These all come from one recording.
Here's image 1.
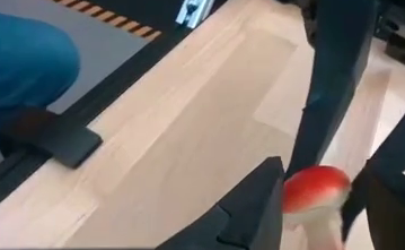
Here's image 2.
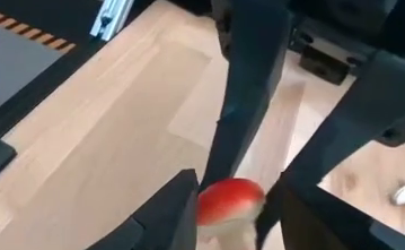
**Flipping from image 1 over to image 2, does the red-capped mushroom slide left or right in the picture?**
left

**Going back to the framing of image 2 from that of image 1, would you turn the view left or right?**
right

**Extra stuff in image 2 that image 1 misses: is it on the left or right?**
right

